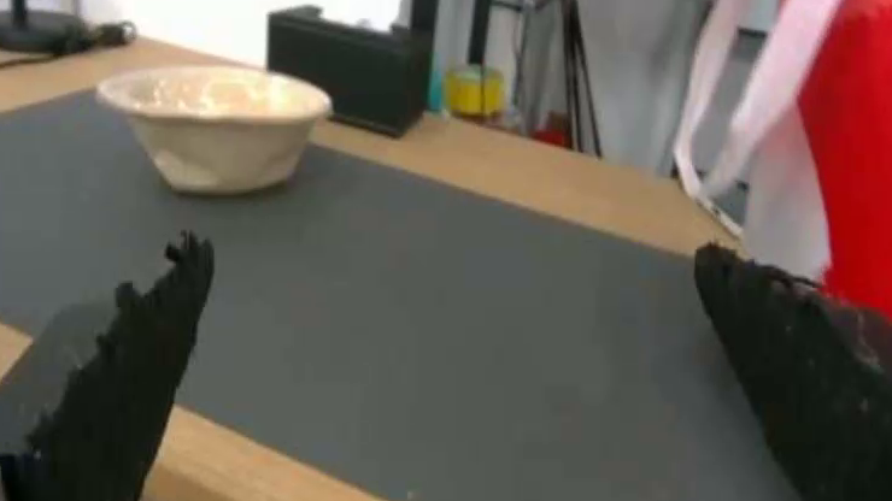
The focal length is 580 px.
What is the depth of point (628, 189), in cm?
73.0
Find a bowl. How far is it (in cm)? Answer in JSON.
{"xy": [221, 128], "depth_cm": 49.2}
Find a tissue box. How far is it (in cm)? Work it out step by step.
Position in the image: (373, 74)
Endpoints: (268, 51), (428, 88)
Size in pixels = sqrt((428 - 268)^2 + (88 - 51)^2) = 164 px
Actual size: about 21.6 cm
Depth = focal length * actual size / size in pixels = 580 * 21.6 / 164 = 76.4 cm
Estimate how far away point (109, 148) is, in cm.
60.1
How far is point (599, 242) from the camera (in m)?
0.59
